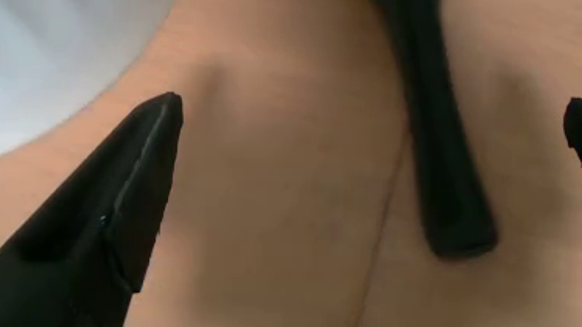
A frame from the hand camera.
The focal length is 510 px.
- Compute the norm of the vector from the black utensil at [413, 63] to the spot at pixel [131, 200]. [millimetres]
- 110 millimetres.
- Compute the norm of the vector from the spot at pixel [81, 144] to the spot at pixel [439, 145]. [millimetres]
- 127 millimetres.
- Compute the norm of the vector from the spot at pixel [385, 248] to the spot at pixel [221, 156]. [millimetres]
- 67 millimetres.
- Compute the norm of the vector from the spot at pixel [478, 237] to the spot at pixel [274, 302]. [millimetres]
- 70 millimetres.
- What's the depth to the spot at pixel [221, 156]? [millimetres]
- 189 millimetres.
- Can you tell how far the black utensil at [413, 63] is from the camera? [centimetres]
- 16.9 centimetres.
